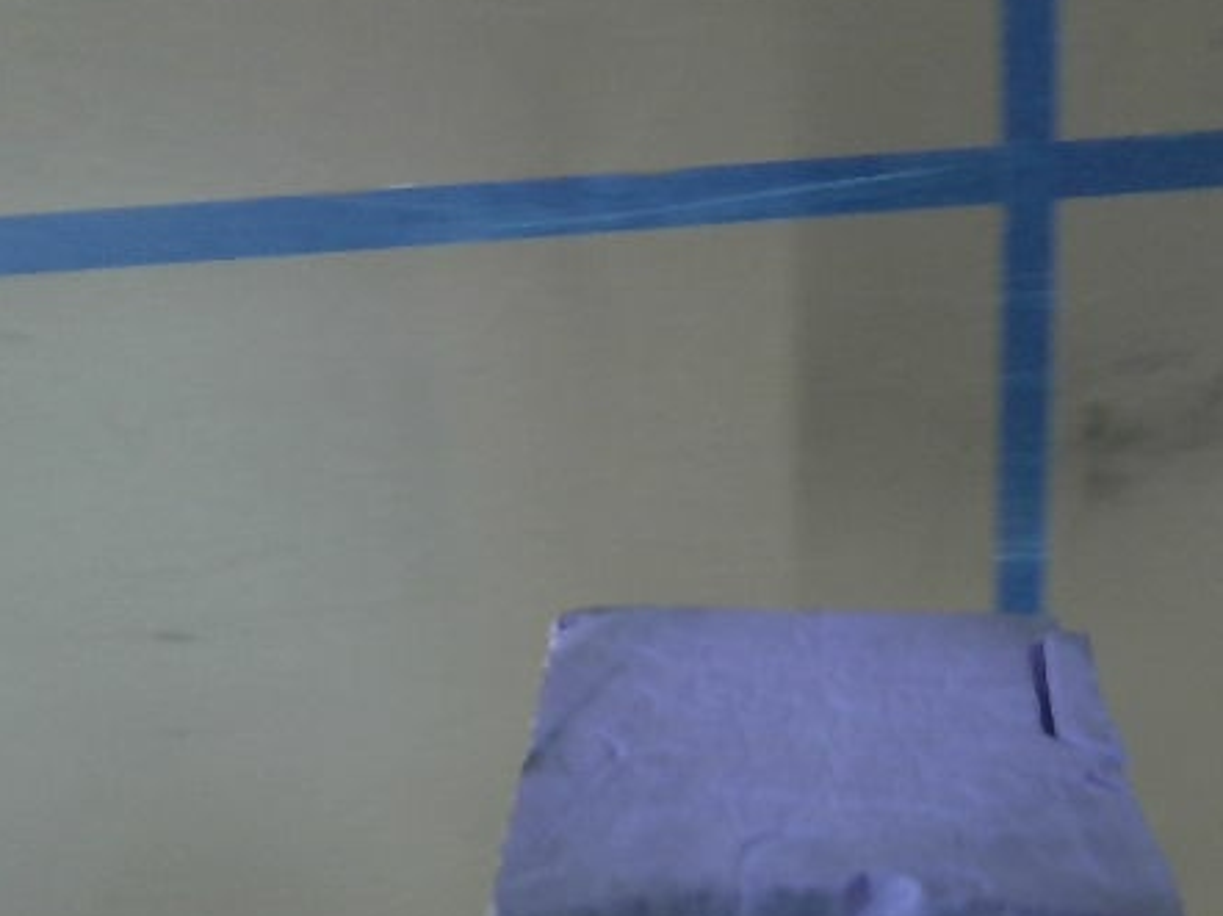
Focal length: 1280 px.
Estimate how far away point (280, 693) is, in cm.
25.7
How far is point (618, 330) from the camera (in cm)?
23.2
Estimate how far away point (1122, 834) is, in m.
0.113
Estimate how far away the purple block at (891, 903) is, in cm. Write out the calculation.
Actual span ≈ 5.7 cm
Edges: (493, 903), (1180, 903)
Span in the image = 1180 - 493 = 687 px
Distance = focal length · actual span / span in the image = 1280 · 5.7 / 687 = 10.6 cm
